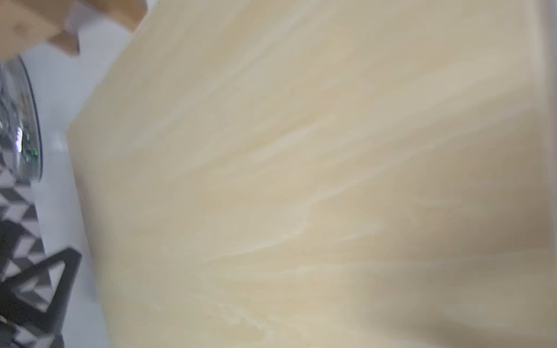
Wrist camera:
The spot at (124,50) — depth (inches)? 11.7 in
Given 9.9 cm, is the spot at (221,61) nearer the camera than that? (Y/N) N
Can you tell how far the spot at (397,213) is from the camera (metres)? 0.113 m
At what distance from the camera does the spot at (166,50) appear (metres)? 0.244 m
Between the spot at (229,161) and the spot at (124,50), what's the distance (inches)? 5.6 in
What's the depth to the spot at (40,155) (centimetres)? 56.6 cm
